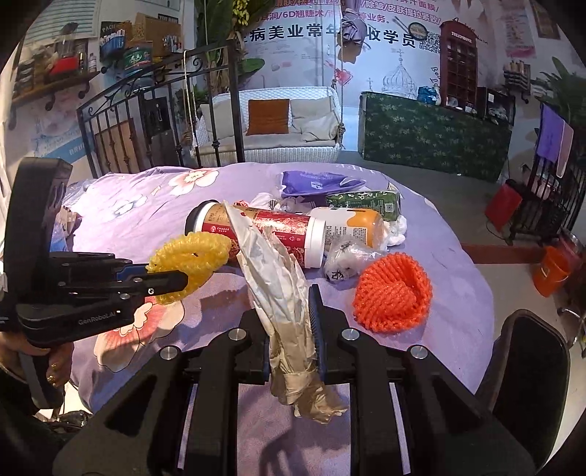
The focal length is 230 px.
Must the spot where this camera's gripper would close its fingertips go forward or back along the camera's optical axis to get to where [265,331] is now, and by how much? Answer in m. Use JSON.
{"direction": "back", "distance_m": 0.044}

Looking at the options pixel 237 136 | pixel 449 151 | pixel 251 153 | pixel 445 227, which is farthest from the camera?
pixel 449 151

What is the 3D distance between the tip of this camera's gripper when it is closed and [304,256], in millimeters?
126

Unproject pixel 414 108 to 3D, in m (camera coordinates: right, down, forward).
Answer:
(1.187, -1.277, 1.732)

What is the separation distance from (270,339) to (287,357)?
12 mm

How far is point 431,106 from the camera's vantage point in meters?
1.669

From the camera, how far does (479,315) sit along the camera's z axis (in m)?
0.190

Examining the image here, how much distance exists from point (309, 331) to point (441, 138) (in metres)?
2.536

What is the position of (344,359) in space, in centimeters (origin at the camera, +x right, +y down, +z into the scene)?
(1.8, 4.3, 7.0)

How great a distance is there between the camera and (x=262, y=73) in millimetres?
2091

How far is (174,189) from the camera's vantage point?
19.95 inches

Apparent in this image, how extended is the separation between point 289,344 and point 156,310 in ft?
0.727

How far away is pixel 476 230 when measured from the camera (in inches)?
45.05

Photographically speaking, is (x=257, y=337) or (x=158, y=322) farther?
(x=158, y=322)

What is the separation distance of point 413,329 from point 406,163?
2308 millimetres

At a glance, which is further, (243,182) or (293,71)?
(293,71)

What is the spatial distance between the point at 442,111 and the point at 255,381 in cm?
258.2

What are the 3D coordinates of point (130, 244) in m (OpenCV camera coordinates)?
(-0.306, 0.013, 0.339)

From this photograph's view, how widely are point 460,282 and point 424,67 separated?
2.798 meters

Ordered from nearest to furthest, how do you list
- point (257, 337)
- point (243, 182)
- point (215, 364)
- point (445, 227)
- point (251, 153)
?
point (215, 364)
point (257, 337)
point (445, 227)
point (243, 182)
point (251, 153)

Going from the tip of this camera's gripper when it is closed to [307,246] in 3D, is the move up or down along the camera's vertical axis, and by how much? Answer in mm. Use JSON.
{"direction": "up", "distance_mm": 26}

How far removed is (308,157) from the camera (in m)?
1.399

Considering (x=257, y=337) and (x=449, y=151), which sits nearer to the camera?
(x=257, y=337)

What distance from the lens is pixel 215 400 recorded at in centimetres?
4.7

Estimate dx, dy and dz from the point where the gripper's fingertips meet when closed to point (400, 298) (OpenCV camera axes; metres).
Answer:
(0.093, 0.018, 0.051)

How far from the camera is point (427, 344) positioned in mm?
179

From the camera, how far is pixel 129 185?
0.570 metres
